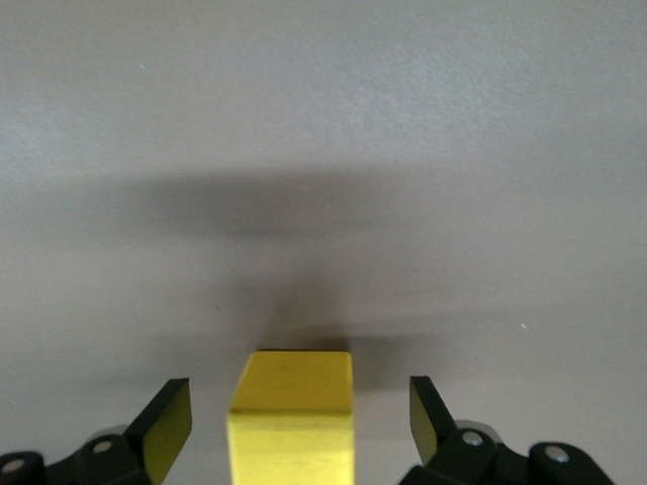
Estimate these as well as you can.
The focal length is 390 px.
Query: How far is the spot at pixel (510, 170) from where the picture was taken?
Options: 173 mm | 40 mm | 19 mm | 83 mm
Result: 173 mm
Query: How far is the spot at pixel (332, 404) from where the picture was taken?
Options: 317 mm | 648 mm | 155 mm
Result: 155 mm
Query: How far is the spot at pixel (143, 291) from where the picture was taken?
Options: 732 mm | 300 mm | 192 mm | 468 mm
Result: 192 mm
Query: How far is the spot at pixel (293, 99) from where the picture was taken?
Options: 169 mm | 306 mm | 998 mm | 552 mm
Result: 169 mm
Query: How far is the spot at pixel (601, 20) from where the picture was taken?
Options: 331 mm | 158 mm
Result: 158 mm
